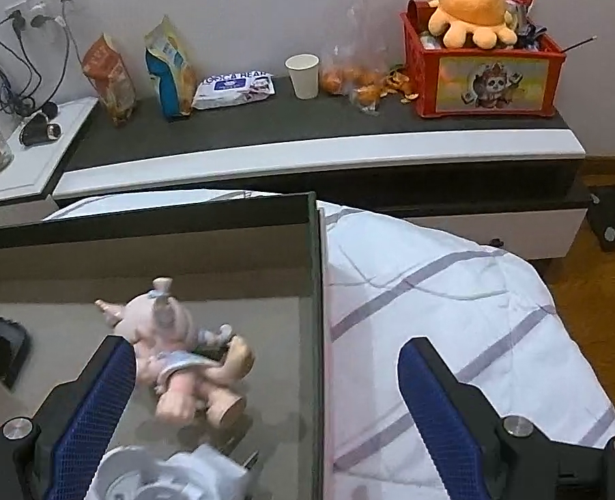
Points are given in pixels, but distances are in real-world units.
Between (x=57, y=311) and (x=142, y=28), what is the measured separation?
0.911 meters

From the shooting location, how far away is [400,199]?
2.765 feet

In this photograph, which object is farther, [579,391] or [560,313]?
[560,313]

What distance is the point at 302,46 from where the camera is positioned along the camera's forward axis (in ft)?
3.065

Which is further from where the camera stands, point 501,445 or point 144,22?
point 144,22

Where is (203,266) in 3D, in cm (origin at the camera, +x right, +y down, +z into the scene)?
(-5.8, 0.9, 23.0)

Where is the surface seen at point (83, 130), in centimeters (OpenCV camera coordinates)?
(-58.8, -31.5, 97.1)

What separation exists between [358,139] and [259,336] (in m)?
0.666

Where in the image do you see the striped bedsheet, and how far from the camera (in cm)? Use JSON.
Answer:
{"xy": [464, 313], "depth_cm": 20.8}

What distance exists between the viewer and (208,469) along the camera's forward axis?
0.463ft

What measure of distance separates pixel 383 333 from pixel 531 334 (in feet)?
0.262

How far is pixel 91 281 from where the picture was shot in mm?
239

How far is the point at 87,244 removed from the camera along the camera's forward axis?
8.69 inches

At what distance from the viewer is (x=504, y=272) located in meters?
0.230

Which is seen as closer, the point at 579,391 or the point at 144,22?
the point at 579,391

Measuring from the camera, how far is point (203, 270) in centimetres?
23.4

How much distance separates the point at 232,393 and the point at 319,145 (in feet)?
2.295

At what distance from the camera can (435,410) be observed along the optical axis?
0.302ft
